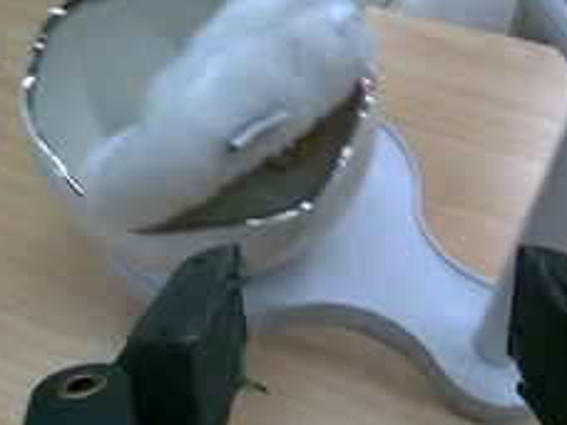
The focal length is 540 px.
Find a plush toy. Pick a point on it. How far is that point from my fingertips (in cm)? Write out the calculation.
Where the fingertips would meet: at (377, 287), depth ≈ 11.2 cm
Plush toy: at (272, 63), depth ≈ 15.4 cm
Forward = object depth - fingertip depth = 15.4 - 11.2 = 4.2 cm
Right of the fingertips ≈ -2.7 cm
Down from the fingertips ≈ -6.1 cm
Total distance = √(forward² + right² + down²) = √(4.2² + (-2.7)² + (-6.1)²) = 7.9 cm
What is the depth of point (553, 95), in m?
0.36
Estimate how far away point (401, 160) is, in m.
0.30
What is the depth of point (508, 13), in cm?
179.4
